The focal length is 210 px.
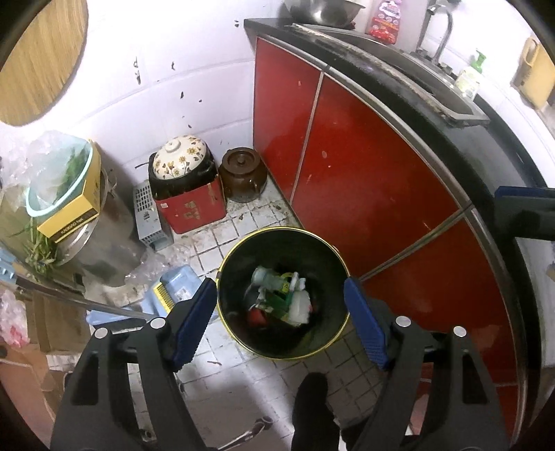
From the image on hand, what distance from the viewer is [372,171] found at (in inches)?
15.39

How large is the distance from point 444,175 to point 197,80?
2.589 ft

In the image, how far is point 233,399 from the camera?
0.608 m

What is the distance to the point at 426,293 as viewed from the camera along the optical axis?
34.9 centimetres

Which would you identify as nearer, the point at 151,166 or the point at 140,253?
the point at 151,166

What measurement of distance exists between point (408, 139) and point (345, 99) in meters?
0.164

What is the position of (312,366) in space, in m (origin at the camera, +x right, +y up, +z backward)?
(0.135, -0.558, -0.699)

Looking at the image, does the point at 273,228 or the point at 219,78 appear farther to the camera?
the point at 219,78

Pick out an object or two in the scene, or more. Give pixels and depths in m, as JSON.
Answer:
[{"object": "brown jar", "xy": [242, 177], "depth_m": 0.857}, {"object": "red box", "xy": [194, 209], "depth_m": 0.802}, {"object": "blue dustpan", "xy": [173, 288], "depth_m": 0.764}, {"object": "metal drum", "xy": [97, 239], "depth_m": 0.529}]

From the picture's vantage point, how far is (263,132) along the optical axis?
0.833 metres

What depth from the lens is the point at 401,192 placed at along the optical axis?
33.9 centimetres

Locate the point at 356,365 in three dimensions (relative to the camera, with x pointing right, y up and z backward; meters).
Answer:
(0.327, -0.584, -0.701)

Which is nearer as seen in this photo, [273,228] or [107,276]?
[273,228]

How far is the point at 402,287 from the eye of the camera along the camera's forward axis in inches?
16.54

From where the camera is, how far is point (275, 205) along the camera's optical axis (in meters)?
1.019

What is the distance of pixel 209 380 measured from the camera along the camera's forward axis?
637mm

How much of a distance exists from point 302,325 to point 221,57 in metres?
0.894

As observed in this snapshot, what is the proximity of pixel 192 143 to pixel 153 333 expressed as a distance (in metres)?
0.780
